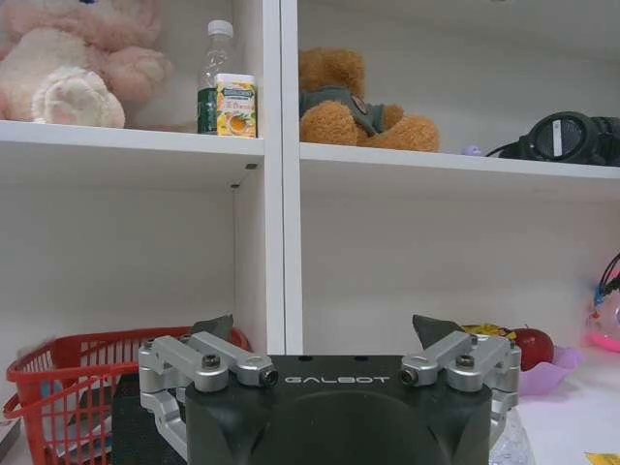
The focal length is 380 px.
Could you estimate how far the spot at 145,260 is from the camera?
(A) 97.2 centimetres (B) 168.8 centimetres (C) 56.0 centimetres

C

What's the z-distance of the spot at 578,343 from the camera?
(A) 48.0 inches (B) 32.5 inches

B

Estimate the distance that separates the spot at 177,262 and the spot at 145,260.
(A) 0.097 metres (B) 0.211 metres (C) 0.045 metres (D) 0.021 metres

C

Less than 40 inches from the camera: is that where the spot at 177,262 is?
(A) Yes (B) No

A

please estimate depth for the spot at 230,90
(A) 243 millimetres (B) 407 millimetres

B

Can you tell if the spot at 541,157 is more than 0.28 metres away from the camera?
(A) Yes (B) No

A

